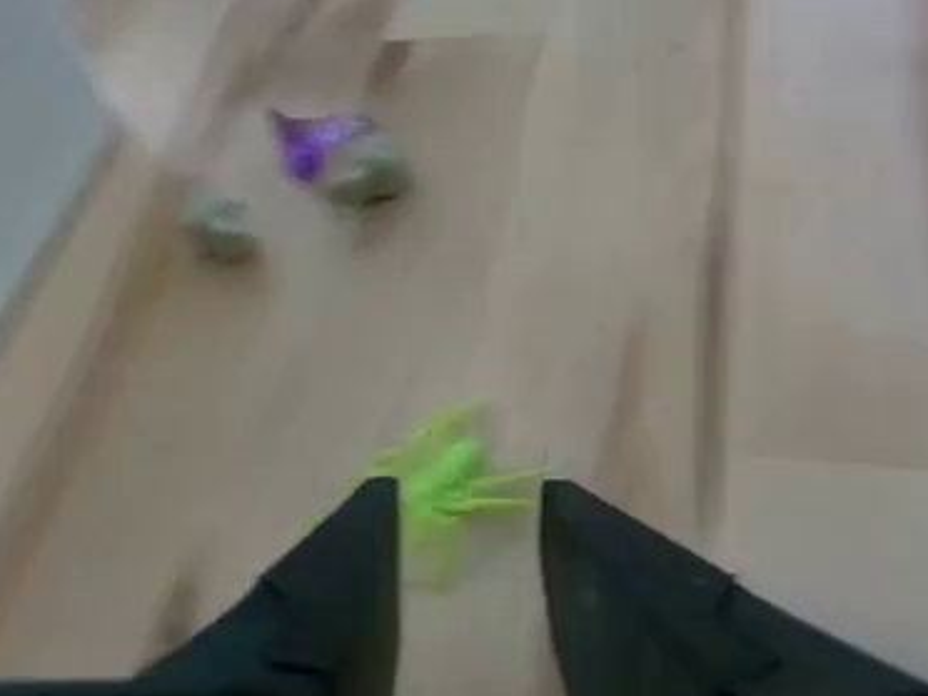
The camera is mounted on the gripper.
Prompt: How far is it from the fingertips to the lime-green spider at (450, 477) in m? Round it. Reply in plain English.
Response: My estimate: 0.03 meters.

